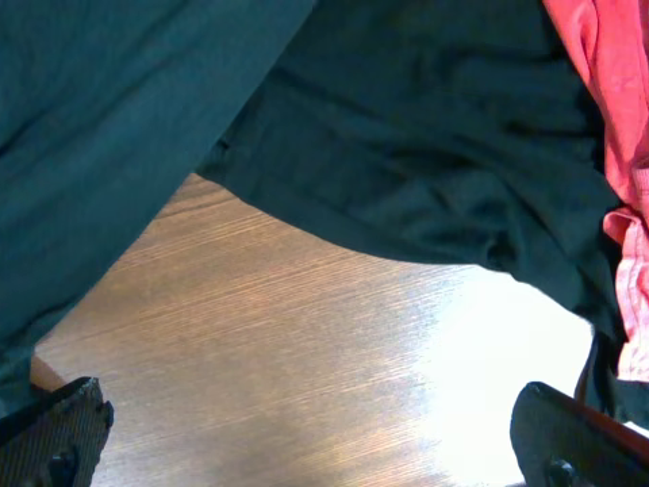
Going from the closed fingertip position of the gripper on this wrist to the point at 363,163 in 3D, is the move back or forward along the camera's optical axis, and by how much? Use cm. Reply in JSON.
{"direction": "forward", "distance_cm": 24.2}

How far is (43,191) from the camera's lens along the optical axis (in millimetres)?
341

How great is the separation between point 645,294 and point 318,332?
0.249 meters

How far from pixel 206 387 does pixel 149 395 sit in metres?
0.049

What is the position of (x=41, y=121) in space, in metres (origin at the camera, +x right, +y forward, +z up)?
(-0.224, 0.335, 0.097)

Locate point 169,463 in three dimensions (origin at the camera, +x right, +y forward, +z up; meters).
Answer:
(-0.134, 0.373, -0.190)

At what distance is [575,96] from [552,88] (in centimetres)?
1.8

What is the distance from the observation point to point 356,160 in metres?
0.337

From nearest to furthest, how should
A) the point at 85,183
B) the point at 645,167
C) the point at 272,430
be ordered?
the point at 645,167
the point at 85,183
the point at 272,430

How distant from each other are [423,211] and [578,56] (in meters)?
0.152

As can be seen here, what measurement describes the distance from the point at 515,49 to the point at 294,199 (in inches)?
7.78

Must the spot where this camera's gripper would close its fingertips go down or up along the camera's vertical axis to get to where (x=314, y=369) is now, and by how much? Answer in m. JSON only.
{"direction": "down", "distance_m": 0.071}

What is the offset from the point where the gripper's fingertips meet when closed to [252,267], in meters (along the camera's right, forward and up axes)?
(-0.055, 0.260, 0.015)

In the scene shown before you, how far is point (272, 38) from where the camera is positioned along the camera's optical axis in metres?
0.318

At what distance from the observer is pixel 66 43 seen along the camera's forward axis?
32.5 cm

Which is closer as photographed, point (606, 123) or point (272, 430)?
point (606, 123)

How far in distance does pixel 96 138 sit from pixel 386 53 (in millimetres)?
231

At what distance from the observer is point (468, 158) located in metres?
0.335

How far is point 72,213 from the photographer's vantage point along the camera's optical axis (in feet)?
1.124

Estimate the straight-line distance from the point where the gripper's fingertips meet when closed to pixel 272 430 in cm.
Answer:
30.6

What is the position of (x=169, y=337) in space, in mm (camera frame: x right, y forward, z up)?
(-129, 360, -78)

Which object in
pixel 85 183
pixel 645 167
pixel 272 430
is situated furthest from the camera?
pixel 272 430

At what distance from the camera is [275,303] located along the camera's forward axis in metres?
0.359

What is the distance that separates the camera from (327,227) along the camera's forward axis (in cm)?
34.9

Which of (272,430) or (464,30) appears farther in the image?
(272,430)

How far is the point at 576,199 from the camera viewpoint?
33.3 cm

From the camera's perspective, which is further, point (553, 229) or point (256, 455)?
point (256, 455)
